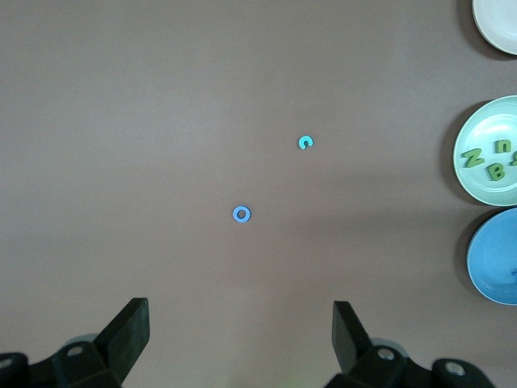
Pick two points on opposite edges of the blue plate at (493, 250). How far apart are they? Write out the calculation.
Actual size ~ 16.4 cm
Edge pixels: (491, 218), (491, 299)
Size in pixels = 299 - 218 = 81 px
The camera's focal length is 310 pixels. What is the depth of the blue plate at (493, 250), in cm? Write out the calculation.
Depth = focal length * actual size / size in pixels = 310 * 16.4 / 81 = 62.8 cm
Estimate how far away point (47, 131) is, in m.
0.597
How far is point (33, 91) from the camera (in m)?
0.585
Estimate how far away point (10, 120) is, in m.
0.595
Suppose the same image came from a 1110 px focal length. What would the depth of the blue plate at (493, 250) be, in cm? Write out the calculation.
Depth = focal length * actual size / size in pixels = 1110 * 16.4 / 81 = 224.7 cm
